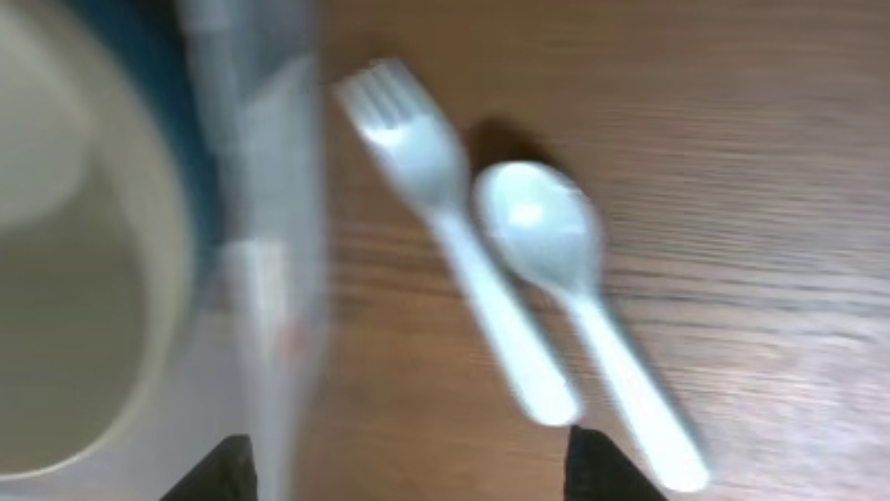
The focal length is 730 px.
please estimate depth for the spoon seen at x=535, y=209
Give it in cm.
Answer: 25.0 cm
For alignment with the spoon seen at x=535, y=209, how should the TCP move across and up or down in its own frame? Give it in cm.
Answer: 4.9 cm to the right, then 3.3 cm down
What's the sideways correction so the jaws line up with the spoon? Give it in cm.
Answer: 4.9 cm to the right
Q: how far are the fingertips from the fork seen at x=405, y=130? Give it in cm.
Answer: 17.0 cm
